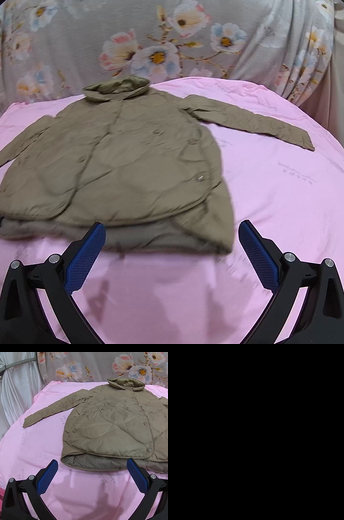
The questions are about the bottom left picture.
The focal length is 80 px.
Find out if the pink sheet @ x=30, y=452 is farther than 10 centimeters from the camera yes
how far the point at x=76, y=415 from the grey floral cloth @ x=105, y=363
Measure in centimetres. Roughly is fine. approx 55 centimeters
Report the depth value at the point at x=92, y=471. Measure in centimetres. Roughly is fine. 18 centimeters, roughly.
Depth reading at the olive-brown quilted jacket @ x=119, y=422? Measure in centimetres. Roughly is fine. 22 centimeters.
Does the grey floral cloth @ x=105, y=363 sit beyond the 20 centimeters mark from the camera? yes
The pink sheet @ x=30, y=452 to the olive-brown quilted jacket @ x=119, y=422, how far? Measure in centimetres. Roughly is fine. Roughly 31 centimeters in a straight line.
